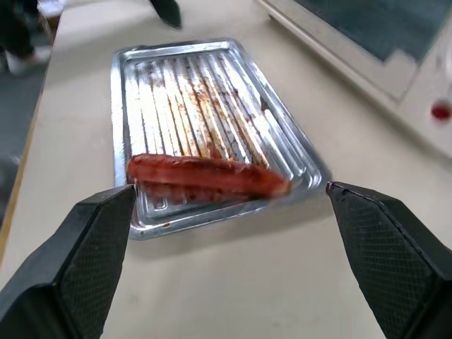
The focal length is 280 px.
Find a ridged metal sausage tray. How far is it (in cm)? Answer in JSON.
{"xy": [184, 95], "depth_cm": 27.3}
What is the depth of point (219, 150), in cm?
22.4
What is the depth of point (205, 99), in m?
0.269
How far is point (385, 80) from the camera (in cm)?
22.0
